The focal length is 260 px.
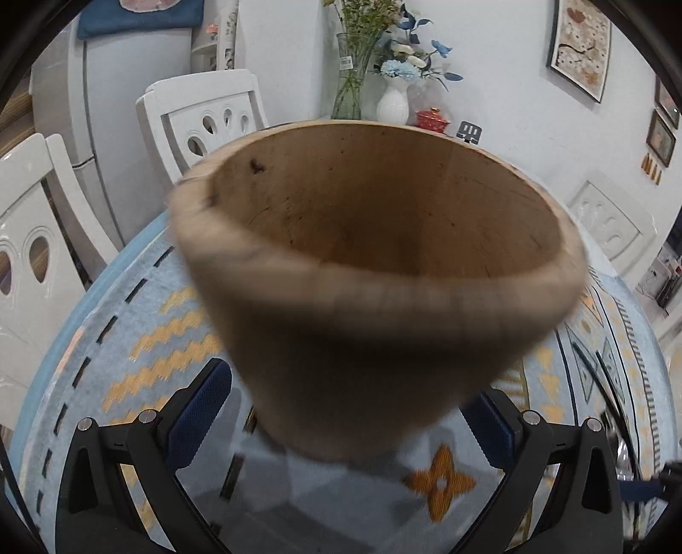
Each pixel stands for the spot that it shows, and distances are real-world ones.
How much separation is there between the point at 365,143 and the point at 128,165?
927mm

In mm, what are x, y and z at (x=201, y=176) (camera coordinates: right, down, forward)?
(-28, -22, 44)

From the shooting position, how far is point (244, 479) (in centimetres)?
9.5

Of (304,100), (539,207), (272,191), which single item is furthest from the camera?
(304,100)

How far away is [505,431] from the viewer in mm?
59

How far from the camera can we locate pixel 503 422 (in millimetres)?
62

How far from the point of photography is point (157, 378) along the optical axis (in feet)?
0.40

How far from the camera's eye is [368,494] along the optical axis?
97mm

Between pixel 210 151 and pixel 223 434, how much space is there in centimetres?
48.5

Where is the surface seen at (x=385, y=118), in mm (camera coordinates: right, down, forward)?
(138, -486, 641)

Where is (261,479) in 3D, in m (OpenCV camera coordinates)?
(-0.037, 0.093, 0.097)

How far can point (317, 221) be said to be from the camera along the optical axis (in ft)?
0.32

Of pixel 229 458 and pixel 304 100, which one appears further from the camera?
pixel 304 100

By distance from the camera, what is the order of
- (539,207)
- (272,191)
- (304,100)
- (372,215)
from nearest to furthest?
(539,207), (272,191), (372,215), (304,100)

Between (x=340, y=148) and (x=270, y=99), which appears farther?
(x=270, y=99)

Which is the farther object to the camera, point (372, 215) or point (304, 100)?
point (304, 100)

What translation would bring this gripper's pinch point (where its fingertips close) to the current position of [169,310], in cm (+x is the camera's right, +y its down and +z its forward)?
(-11.8, -1.7, 2.5)

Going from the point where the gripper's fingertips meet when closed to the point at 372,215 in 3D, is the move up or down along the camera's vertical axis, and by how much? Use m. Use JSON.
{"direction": "up", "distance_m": 0.063}

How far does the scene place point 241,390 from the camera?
0.423 feet

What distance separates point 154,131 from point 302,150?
38.2 centimetres

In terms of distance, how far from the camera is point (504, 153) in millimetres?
702

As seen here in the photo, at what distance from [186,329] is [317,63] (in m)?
0.75

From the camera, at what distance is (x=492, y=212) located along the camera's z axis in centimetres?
7.2

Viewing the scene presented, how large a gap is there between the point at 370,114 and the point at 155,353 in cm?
83.6

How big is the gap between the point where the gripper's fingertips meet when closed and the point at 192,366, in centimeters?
8.7

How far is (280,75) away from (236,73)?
7.04 inches

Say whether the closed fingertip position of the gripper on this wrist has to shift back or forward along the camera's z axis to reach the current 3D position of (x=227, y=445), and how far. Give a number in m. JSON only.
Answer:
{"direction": "back", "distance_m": 0.025}
